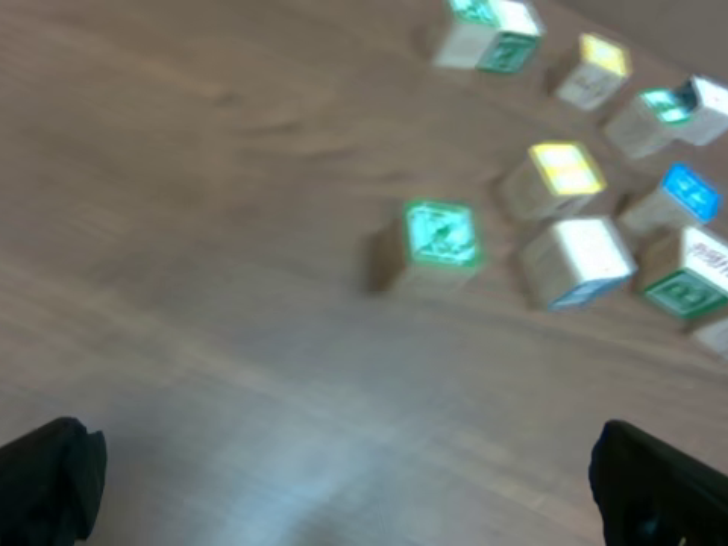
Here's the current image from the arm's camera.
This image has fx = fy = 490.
Give the lateral move that would center the gripper on the green-bordered cube near column 690, row 263.
Right by 17.0 cm
distance gripper fingertips→the white cube near column 590, row 75?
Approximately 30.0 cm
How far should I advance the hand so its fingertips are level with the green-bordered cube near column 690, row 263?
Approximately 13.9 cm
